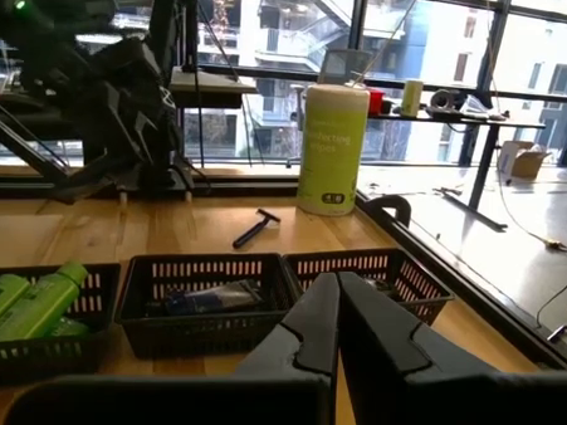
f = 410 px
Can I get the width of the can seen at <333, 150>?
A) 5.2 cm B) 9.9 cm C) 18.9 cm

B)

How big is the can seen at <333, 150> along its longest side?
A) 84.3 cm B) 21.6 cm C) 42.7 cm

B)

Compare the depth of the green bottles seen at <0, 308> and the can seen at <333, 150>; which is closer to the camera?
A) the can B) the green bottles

B)

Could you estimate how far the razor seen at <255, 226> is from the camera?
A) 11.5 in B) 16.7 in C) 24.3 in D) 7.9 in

C)

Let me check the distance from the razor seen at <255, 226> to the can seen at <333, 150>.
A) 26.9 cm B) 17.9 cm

B)

